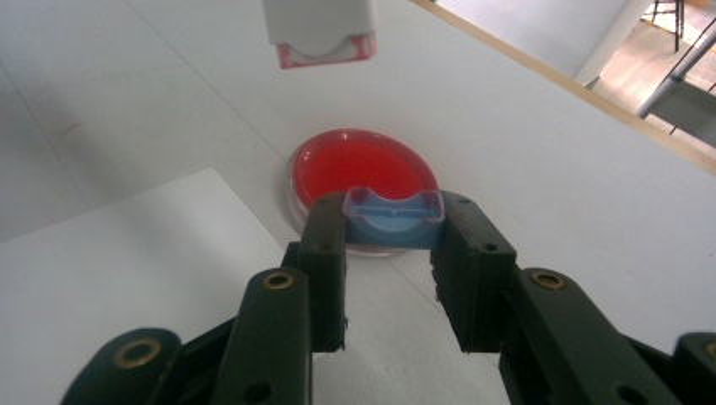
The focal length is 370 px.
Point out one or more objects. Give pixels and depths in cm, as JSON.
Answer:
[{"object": "round red dish", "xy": [360, 169], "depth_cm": 19.2}]

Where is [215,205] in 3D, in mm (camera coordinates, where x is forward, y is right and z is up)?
(172, -66, -1)

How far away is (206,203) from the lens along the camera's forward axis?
6.73 inches

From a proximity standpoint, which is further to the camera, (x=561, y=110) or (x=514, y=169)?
(x=561, y=110)

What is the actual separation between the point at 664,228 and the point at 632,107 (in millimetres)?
2224

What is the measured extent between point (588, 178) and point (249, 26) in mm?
286

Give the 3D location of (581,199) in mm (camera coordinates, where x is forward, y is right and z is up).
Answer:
(238, 146, 1)

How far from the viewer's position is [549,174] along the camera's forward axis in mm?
250

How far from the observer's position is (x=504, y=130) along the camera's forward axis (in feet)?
0.905

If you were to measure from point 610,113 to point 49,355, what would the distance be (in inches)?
18.96

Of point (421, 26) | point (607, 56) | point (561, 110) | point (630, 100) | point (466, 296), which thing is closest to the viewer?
point (466, 296)

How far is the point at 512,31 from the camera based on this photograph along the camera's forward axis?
1518mm

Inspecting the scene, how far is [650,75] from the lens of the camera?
241.3cm

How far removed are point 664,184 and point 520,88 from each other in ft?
0.444

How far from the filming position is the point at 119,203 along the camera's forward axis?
161 mm

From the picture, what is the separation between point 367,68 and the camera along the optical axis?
296mm

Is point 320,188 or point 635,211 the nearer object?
point 320,188

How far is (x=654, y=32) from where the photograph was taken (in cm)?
318.8
